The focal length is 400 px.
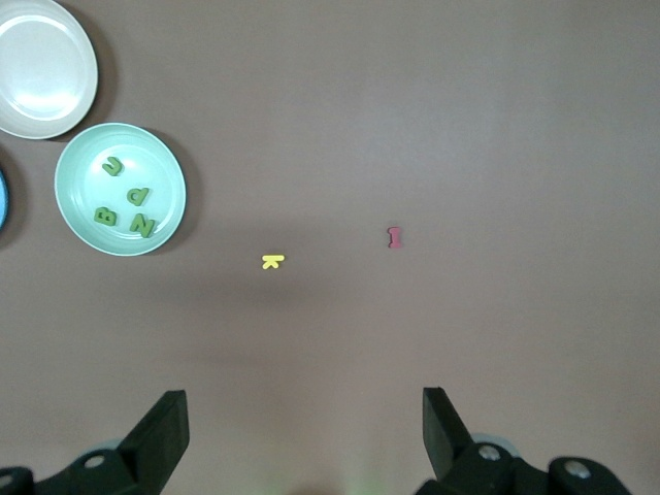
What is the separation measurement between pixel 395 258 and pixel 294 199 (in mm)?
183

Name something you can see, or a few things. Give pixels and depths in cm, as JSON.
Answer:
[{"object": "green plate", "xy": [88, 166], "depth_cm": 60.4}]

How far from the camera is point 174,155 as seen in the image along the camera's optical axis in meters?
0.61

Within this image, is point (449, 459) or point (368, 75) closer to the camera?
point (449, 459)

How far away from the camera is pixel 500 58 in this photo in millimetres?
575

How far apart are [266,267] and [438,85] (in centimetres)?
37.8

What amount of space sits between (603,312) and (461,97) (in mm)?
415

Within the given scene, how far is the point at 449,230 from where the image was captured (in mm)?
621

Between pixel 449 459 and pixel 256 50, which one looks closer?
pixel 449 459

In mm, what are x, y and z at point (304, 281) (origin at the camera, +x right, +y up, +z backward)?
(-44, -51, -640)

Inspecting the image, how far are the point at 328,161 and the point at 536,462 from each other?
0.63 m

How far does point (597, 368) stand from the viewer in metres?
0.66

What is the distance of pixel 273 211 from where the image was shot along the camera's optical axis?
2.036ft

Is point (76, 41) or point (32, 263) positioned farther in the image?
point (32, 263)

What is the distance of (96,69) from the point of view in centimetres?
56.8

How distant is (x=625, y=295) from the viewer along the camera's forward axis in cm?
63.4

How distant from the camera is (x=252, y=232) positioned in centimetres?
62.7

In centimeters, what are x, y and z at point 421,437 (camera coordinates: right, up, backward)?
(15.4, -32.6, -68.6)
